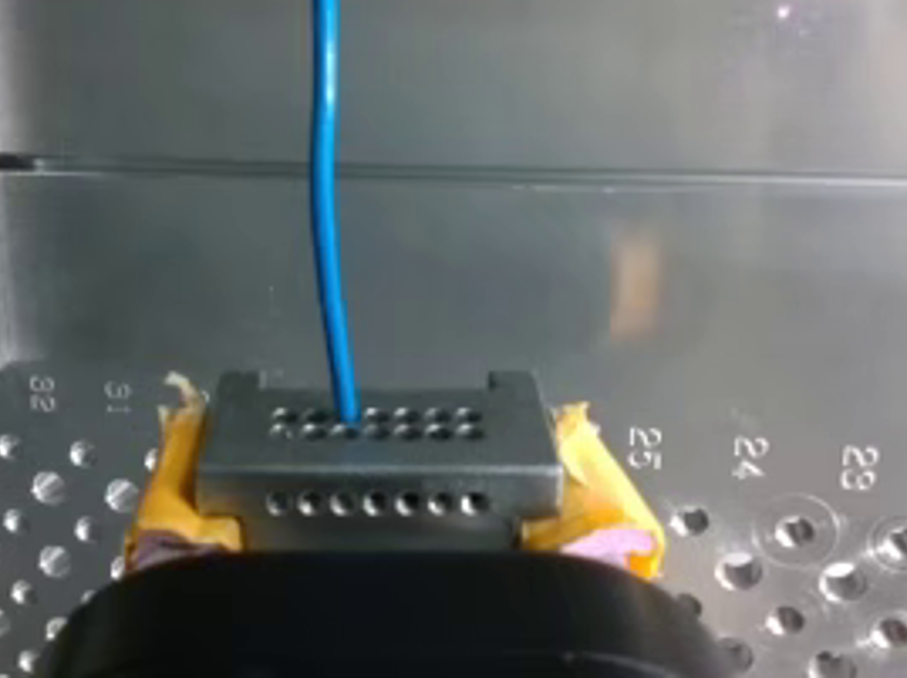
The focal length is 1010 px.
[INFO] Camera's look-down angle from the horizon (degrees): 70
